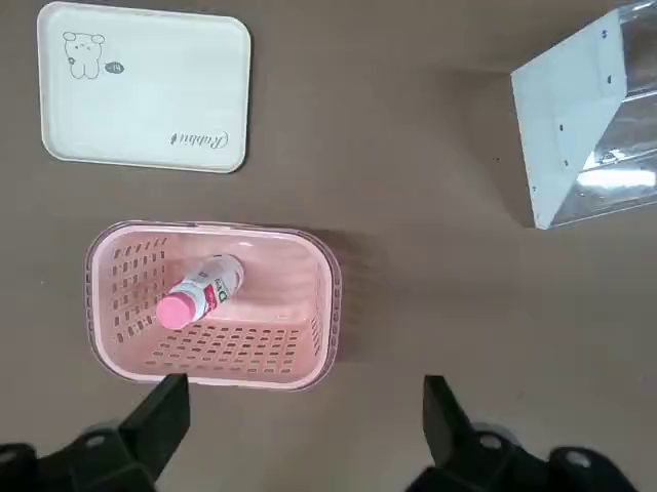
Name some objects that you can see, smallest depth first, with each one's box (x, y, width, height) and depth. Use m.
1. white bottle with pink cap: [156, 254, 88, 76], 0.520 m
2. white rectangular tray: [37, 2, 213, 170], 0.590 m
3. pink plastic basket: [86, 221, 256, 170], 0.627 m

